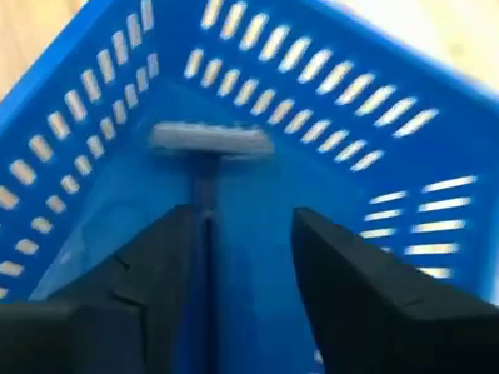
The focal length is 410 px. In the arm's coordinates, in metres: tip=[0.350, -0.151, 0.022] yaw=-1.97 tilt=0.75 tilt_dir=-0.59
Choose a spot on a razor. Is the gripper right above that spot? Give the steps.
Razor: pixel (213, 149)
Where the gripper would land: (225, 239)
Offset right in the image ≈ -0.007 m
Offset up in the image ≈ 0.029 m
Image right, in the arm's axes = (cos(yaw), sin(yaw)) = (cos(-1.97), sin(-1.97)) = (-0.389, -0.921)
Image up, in the arm's axes = (-sin(yaw), cos(yaw)) = (0.921, -0.389)
Move = offset right * image right + offset up * image up = -0.007 * (-0.389, -0.921) + 0.029 * (0.921, -0.389) = (0.029, -0.005) m
Target = tip + move = (0.350, -0.151) + (0.029, -0.005) = (0.379, -0.156) m
Distance to move = sqrt(0.029^2 + (-0.005)^2) = 0.029 m
Lined up (within 0.02 m)? 0.029 >= 0.02, so no
